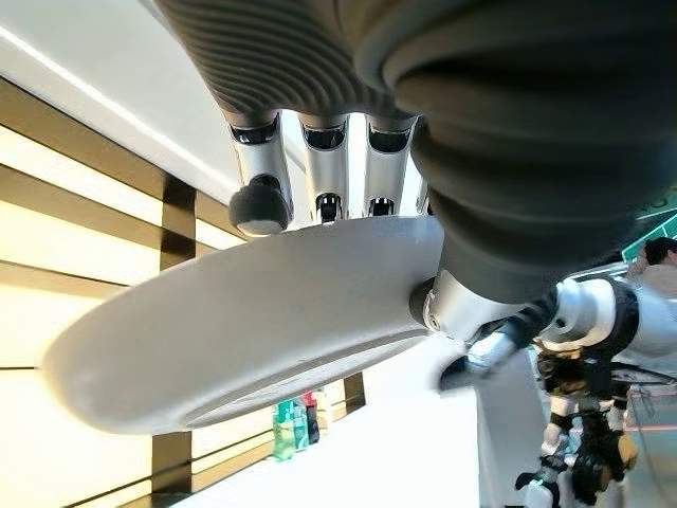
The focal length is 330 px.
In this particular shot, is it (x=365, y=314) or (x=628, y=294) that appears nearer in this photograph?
(x=365, y=314)

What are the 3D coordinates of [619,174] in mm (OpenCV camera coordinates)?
(43, -16, 52)

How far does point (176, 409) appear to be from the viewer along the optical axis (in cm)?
12.0

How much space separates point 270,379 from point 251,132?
8.8 cm

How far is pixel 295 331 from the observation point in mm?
112

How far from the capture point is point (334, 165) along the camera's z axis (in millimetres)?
146

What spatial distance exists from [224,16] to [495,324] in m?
0.120

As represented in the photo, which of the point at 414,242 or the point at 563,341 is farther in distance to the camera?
the point at 563,341

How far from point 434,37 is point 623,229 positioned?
0.169ft

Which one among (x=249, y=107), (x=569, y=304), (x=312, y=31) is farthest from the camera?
(x=569, y=304)

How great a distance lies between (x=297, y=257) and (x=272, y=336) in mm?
27

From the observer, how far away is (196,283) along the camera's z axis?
0.108 metres

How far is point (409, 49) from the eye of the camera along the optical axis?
2.07 inches

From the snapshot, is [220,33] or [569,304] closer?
[220,33]

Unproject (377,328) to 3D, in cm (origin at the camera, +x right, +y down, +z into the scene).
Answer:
(1.1, 2.0, 11.9)

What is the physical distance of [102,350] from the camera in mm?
114

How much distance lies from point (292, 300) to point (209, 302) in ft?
0.087

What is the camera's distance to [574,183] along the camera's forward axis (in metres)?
0.054

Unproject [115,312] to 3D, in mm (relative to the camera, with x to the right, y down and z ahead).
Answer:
(-76, 13, 111)

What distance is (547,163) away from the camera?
0.055 meters

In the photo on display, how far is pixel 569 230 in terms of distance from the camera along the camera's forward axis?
65 mm

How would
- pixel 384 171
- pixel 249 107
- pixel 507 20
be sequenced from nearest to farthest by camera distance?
pixel 507 20
pixel 249 107
pixel 384 171

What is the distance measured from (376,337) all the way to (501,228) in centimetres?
6.5
